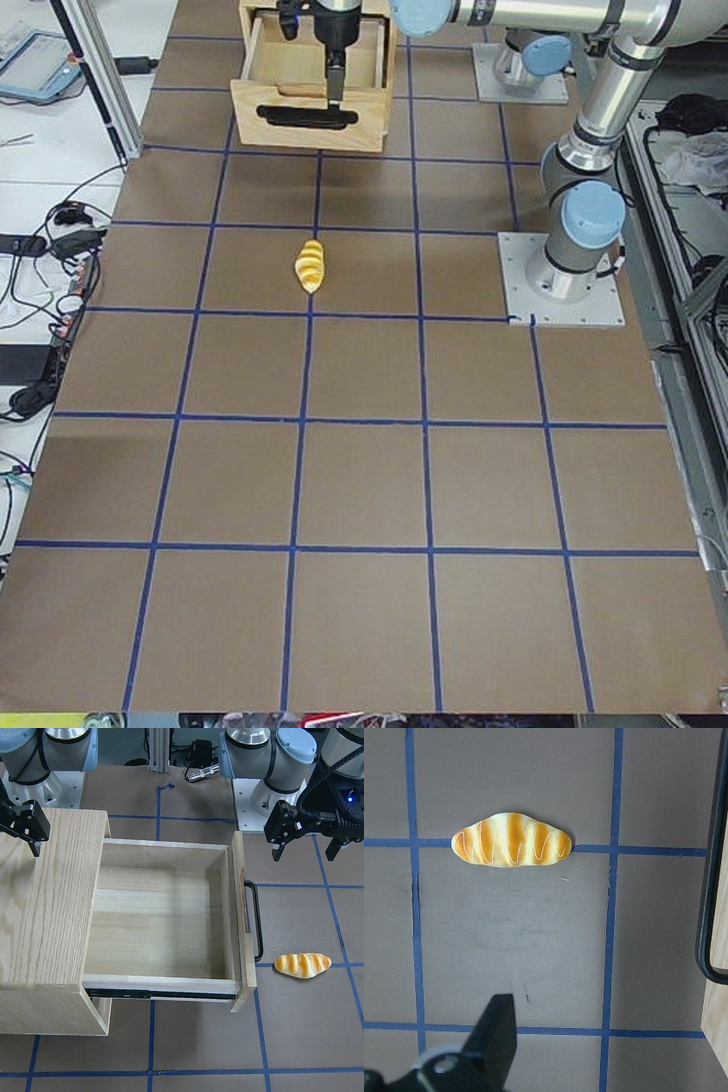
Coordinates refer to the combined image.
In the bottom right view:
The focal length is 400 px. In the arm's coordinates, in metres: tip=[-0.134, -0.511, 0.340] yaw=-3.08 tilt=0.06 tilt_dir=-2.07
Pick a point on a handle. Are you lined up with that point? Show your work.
Handle: at (717, 870)
Where the gripper would land: (613, 892)
Offset right in the picture: about 0.061 m
Offset up in the picture: about 0.043 m
Picture right, in the arm's axes = (cos(yaw), sin(yaw)) = (cos(-3.08), sin(-3.08)) = (-0.998, -0.062)
Picture up, in the arm's axes = (-sin(yaw), cos(yaw)) = (0.062, -0.998)
Move = offset right * picture right + offset up * picture up = 0.061 * (-0.998, -0.062) + 0.043 * (0.062, -0.998) = (-0.058, -0.047) m
Target = tip + move = (-0.134, -0.511) + (-0.058, -0.047) = (-0.192, -0.558) m
Length of the move = sqrt((-0.058)^2 + (-0.047)^2) = 0.075 m
Lined up (within 0.02 m)? 0.075 >= 0.02, so no
